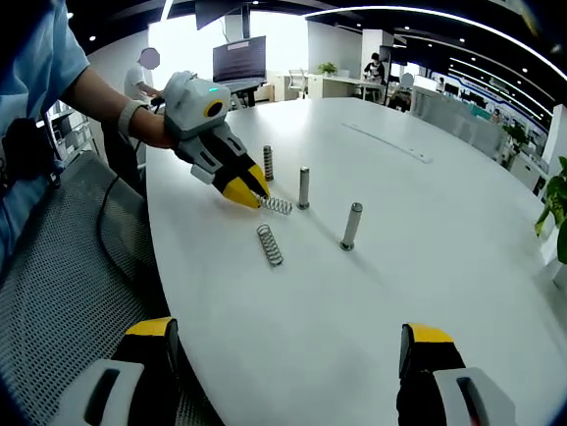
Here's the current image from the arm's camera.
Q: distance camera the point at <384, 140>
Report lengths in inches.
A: roughly 19.9 in
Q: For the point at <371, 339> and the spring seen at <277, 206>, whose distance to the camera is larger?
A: the spring seen at <277, 206>
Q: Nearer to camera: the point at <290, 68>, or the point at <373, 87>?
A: the point at <373, 87>
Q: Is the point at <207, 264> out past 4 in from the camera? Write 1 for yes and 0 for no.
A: 1
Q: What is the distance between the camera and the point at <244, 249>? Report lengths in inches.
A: roughly 9.1 in
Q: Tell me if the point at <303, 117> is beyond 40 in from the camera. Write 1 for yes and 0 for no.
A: 0
